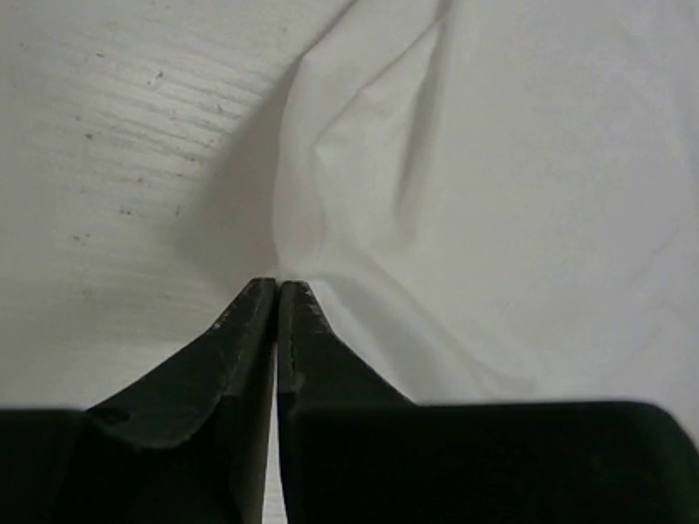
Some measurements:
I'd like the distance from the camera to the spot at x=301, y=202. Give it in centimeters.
Looks like 21.7 cm.
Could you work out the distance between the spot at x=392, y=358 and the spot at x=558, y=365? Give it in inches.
Around 3.4 in, point to point.
